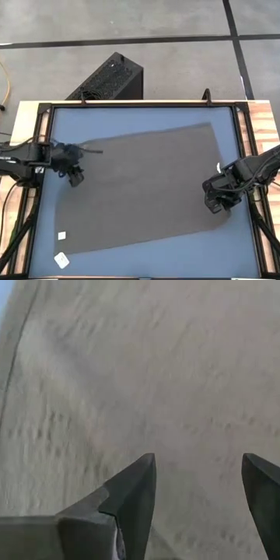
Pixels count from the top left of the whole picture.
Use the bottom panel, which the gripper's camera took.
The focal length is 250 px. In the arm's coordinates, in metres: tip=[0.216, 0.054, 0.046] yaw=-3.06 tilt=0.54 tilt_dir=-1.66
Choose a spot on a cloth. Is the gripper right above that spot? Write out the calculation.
Cloth: pixel (197, 373)
Going straight down, the gripper lands at: (185, 467)
Gap right in the picture ≈ 0.008 m
Gap up in the picture ≈ 0.059 m
Picture right, in the arm's axes = (cos(yaw), sin(yaw)) = (cos(-3.06), sin(-3.06)) = (-0.997, -0.082)
Picture up, in the arm's axes = (-sin(yaw), cos(yaw)) = (0.082, -0.997)
Move = gap right × picture right + gap up × picture up = 0.008 × (-0.997, -0.082) + 0.059 × (0.082, -0.997) = (-0.003, -0.059) m
Goal = tip + move = (0.216, 0.054) + (-0.003, -0.059) = (0.213, -0.005) m
Length of the move = √((-0.003)² + (-0.059)²) = 0.059 m
Lined up (within 0.02 m)? 0.059 ≥ 0.02, so no
